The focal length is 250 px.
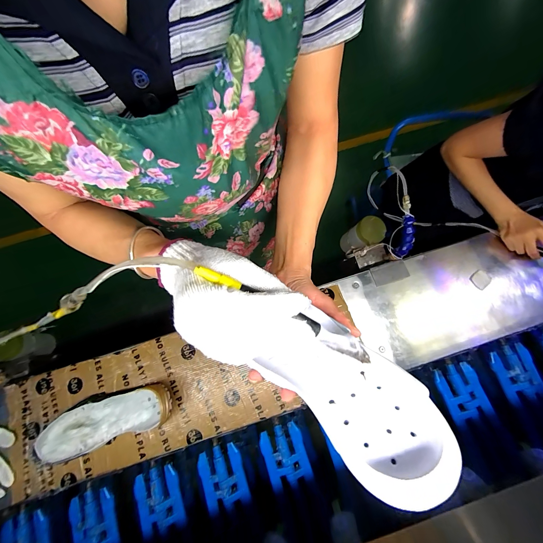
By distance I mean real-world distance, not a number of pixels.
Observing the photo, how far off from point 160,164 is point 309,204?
0.209m

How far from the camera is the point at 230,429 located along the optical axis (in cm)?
53.7

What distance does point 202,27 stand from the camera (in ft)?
0.547

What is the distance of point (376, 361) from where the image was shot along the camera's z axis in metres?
0.222

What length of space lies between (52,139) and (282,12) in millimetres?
167

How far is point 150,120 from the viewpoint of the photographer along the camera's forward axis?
0.151 metres

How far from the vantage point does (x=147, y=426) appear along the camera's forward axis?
52.2 cm

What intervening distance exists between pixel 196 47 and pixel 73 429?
666 mm

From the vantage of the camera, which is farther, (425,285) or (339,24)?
(425,285)

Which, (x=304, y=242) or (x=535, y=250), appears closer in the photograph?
(x=304, y=242)

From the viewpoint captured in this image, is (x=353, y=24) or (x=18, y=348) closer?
(x=353, y=24)

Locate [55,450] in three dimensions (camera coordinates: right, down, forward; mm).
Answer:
(-428, 356, 506)

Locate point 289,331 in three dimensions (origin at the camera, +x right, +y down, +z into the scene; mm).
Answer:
(16, 52, 219)

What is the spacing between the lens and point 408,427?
0.631 ft

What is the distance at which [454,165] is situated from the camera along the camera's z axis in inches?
25.45

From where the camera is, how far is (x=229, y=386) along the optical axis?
56.0 centimetres

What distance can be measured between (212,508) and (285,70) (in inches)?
29.77

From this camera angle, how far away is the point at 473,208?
75.7 centimetres

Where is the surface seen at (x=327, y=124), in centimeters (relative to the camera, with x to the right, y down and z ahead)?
(7.4, -19.3, 33.6)

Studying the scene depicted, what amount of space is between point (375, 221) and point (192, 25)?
59.4cm

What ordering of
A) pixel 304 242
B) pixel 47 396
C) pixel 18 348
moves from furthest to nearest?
pixel 18 348 → pixel 47 396 → pixel 304 242

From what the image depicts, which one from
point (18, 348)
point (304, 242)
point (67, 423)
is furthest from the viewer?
point (18, 348)
